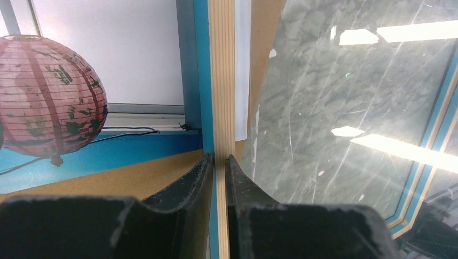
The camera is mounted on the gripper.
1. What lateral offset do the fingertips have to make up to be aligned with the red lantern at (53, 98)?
3.2 inches to the left.
